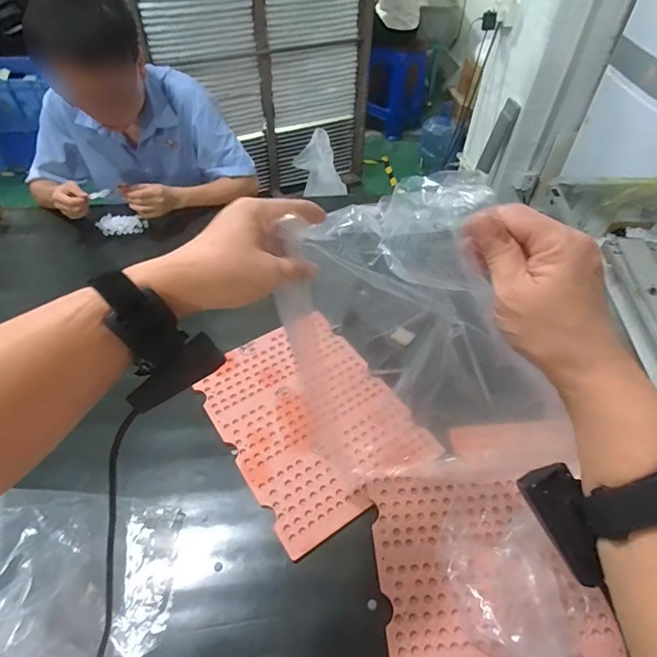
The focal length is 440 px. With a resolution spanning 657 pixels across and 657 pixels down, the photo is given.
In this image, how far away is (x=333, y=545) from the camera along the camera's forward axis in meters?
0.615

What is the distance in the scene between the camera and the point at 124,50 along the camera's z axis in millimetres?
879

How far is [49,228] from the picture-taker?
105.9 cm

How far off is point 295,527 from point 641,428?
0.502 metres

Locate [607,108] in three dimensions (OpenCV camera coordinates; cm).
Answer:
(86.7, -68.5, 138.0)

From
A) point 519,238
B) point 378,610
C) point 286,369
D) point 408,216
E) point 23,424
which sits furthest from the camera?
point 286,369

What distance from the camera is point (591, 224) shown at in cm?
111.3

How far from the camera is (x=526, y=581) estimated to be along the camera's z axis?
1.884ft

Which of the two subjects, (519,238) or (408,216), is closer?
(519,238)

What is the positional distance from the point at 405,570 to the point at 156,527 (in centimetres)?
34.7

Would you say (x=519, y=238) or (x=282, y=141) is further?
(x=282, y=141)

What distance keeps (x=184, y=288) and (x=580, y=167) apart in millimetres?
1607

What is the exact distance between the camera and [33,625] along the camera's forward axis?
1.621 feet

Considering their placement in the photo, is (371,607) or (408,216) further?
(371,607)

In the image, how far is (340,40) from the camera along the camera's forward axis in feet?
6.223

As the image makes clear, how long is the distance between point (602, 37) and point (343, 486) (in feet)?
5.781

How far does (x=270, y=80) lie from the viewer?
189.0 centimetres

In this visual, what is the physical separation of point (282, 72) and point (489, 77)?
89.8 cm

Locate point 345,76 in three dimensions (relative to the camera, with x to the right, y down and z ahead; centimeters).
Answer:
(7.8, -113.9, 200.5)

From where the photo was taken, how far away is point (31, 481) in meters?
0.628

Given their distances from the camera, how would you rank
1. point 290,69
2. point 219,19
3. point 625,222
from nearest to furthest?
point 625,222 < point 219,19 < point 290,69

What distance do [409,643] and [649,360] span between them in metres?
0.727

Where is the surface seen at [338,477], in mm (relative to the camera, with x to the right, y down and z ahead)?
(15, 227, 676)
